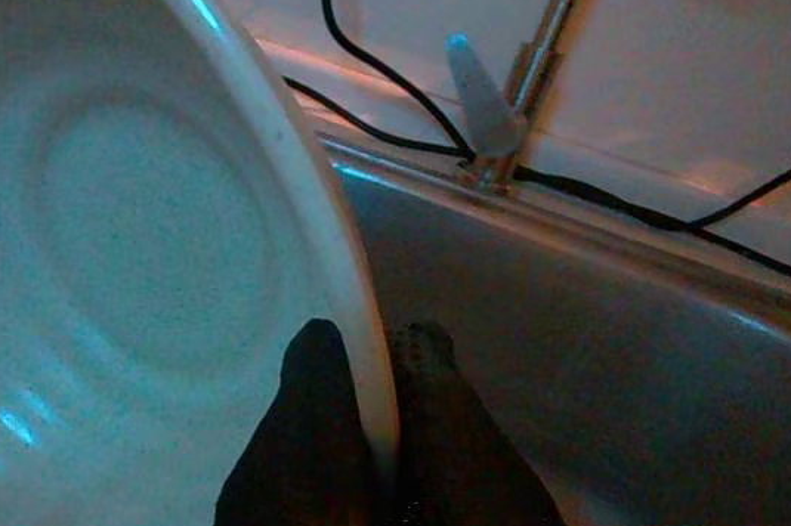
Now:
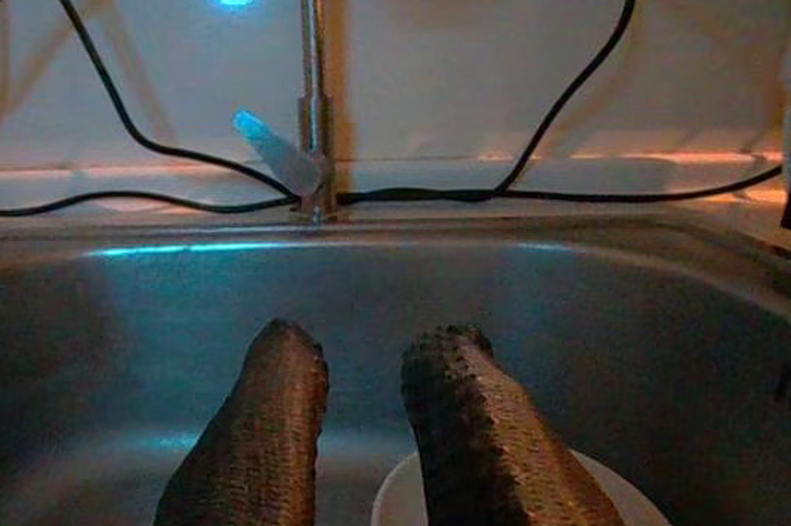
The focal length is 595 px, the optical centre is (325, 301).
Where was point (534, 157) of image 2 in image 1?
[755, 205]
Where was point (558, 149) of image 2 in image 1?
[783, 205]
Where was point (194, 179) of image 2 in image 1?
[361, 89]
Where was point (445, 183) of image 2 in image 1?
[634, 195]
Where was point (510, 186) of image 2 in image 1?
[709, 227]
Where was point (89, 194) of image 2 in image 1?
hidden
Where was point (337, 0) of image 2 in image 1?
out of view
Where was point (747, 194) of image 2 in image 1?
out of view
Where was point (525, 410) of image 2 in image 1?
on the gripper
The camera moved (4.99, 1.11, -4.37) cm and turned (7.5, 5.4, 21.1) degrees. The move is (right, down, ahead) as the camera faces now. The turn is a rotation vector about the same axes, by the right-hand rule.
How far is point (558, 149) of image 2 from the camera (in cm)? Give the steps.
Match in image 1: (783, 205)
Lens distortion: small
With the camera's turn undone = (783, 205) rotated by (-7.5, -5.4, -21.1) degrees = (645, 151)
Parallax in x = 645 - 558 = 87 px
Pixels from centre = 645 - 325 = 320 px
Depth = (focal length * move right - pixels from centre * move ahead) / parallax = (595 * 4.99 - 320 * (-4.37)) / 87 = (2969.05 - (-1398.4)) / 87 = 4367.45 / 87 = 50.2 cm
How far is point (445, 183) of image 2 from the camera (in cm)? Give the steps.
Match in image 1: (634, 195)
Lens distortion: small
With the camera's turn undone = (634, 195) rotated by (-7.5, -5.4, -21.1) degrees = (520, 188)
Parallax in x = 520 - 445 = 75 px
Pixels from centre = 520 - 325 = 195 px
Depth = (focal length * move right - pixels from centre * move ahead) / parallax = (595 * 4.99 - 195 * (-4.37)) / 75 = (2969.05 - (-852.15)) / 75 = 3821.2 / 75 = 50.9 cm
